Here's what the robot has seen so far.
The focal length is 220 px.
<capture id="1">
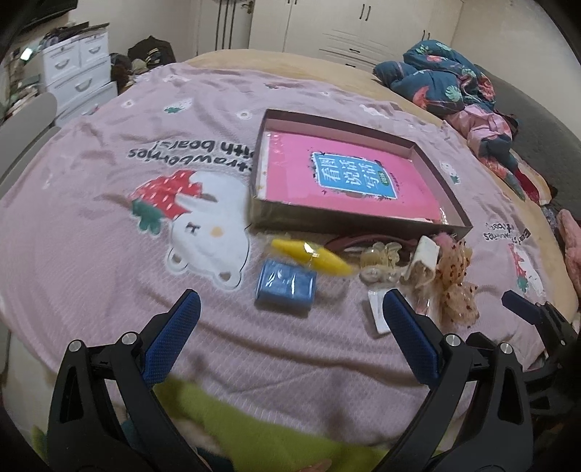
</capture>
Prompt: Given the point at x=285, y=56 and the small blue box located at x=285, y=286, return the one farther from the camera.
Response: point at x=285, y=56

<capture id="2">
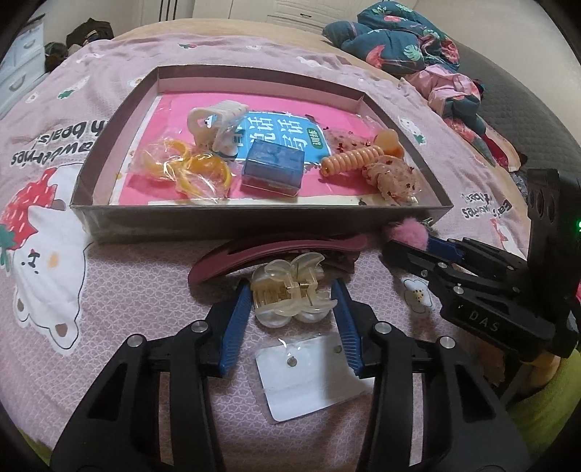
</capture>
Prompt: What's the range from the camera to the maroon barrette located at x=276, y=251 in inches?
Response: 4.3

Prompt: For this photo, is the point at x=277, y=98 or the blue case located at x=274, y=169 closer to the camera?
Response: blue case located at x=274, y=169

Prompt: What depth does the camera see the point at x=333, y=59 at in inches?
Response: 17.5

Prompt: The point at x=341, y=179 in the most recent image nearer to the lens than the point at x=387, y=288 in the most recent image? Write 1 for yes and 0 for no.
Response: 0

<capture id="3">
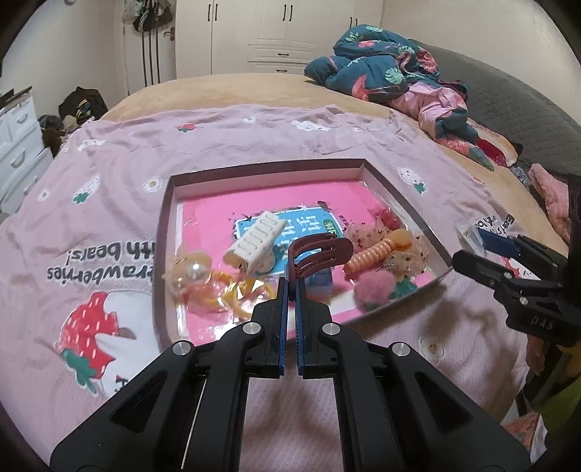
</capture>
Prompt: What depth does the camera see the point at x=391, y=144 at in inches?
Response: 18.6

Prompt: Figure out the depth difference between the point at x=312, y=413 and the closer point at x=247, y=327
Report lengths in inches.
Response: 2.1

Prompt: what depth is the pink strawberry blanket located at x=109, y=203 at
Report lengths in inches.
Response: 9.9

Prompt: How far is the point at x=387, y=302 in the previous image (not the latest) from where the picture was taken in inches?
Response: 5.6

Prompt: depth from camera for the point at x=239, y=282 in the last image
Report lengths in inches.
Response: 7.6

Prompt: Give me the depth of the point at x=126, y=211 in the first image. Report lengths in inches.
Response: 7.8

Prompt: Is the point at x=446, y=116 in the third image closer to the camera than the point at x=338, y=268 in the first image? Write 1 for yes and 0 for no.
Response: 0

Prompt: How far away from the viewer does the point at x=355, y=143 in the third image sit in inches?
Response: 18.2

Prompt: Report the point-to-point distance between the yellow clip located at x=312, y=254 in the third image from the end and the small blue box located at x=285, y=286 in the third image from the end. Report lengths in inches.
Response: 1.4

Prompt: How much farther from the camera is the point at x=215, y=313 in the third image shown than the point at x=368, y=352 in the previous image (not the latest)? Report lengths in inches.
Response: 4.8

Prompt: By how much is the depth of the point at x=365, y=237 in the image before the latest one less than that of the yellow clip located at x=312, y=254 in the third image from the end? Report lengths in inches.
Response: 1.5

